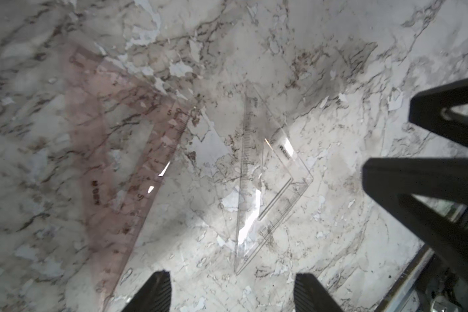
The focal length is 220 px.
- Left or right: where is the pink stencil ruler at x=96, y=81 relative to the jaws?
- Left.
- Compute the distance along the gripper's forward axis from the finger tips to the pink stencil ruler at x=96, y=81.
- 0.056 m.
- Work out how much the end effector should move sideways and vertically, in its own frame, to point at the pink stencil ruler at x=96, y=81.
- Left: 0.069 m, up: 0.068 m.
